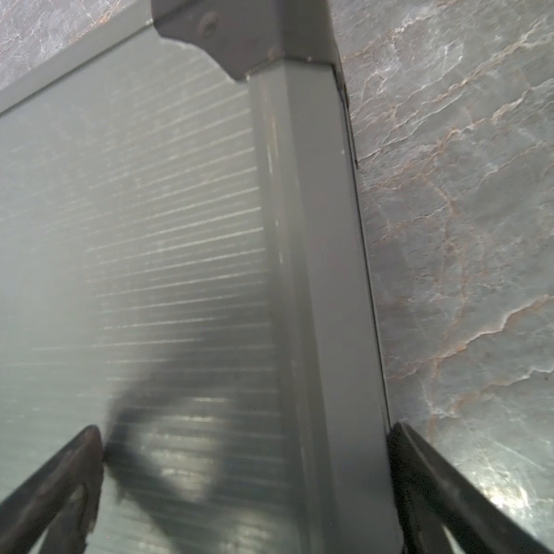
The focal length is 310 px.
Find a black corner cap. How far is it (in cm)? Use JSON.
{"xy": [249, 33], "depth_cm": 7.7}
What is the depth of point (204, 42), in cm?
8.3
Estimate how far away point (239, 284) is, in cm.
7.8
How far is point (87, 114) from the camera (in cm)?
10.3
